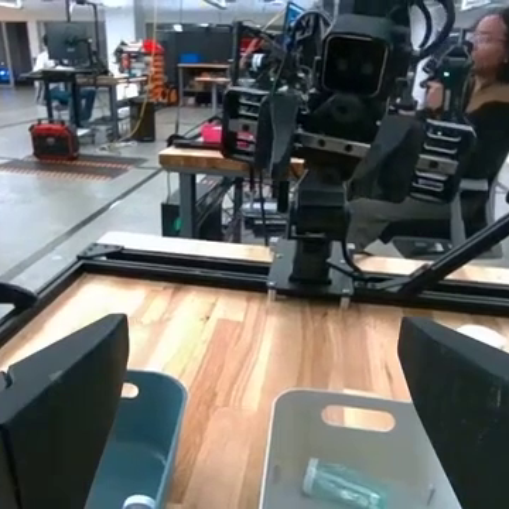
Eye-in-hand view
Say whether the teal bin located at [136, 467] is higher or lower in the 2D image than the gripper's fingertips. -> lower
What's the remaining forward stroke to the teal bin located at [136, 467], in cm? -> 22
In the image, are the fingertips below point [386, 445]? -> no
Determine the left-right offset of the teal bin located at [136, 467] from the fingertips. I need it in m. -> 0.09 to the left
